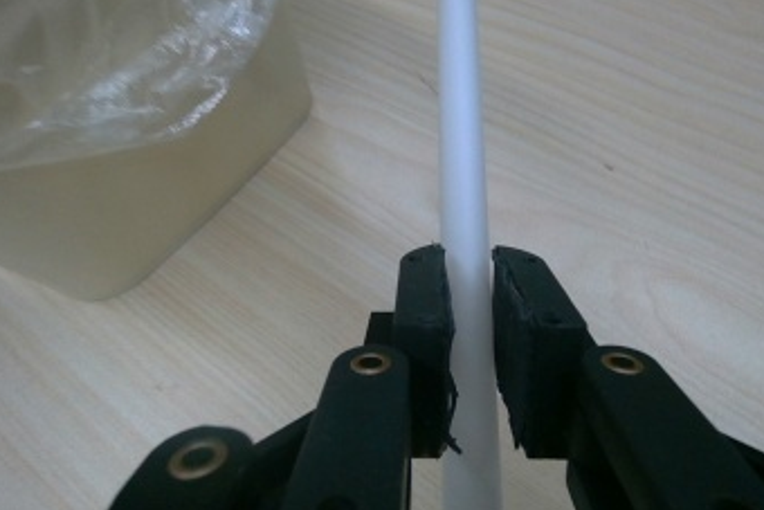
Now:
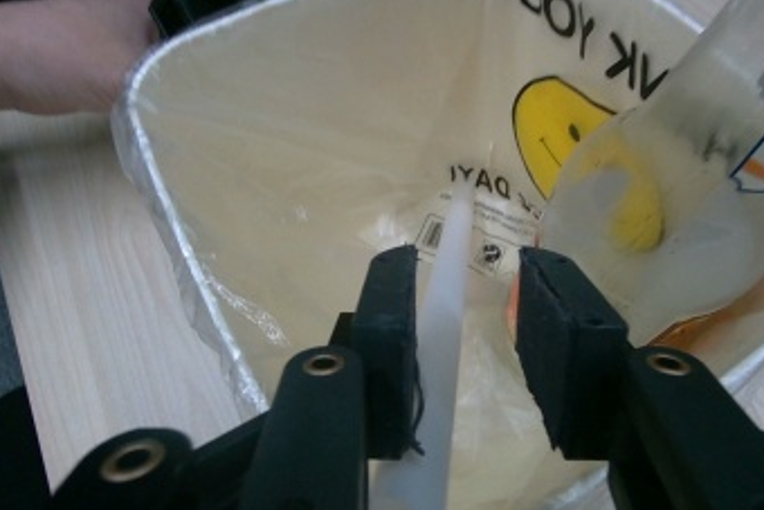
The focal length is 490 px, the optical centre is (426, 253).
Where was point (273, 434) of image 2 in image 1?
on the gripper
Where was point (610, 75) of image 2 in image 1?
out of view
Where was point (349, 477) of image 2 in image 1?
on the gripper
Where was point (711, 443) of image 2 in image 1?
on the gripper
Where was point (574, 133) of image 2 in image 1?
out of view
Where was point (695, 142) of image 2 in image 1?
out of view
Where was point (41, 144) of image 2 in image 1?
out of view
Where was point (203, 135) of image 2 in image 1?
out of view
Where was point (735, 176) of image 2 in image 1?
out of view
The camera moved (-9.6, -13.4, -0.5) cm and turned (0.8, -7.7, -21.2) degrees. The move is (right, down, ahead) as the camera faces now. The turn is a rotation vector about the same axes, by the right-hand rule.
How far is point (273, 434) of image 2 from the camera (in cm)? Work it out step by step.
Match in image 1: it moves with the camera, so can't triangulate
Depth: about 5.7 cm
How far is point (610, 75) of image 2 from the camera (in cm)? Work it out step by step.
Match in image 1: out of view, so can't triangulate
Depth: about 17.9 cm
